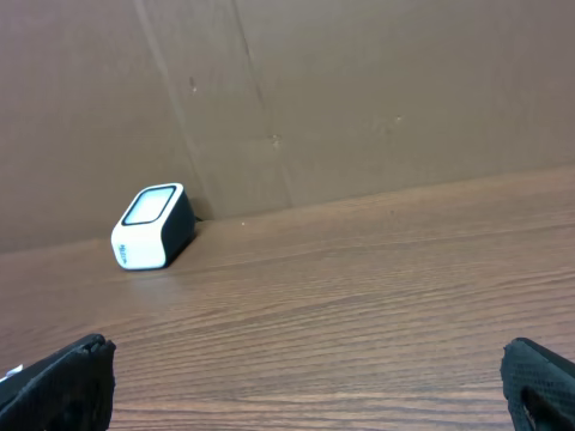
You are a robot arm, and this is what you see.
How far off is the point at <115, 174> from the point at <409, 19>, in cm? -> roughly 54.7 centimetres
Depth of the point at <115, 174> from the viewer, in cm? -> roughly 71.7 centimetres
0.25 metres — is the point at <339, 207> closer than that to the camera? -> nope
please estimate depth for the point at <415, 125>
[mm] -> roughly 565 millimetres
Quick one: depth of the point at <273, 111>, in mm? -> roughly 601 millimetres
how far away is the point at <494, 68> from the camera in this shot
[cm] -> roughly 50.9 centimetres
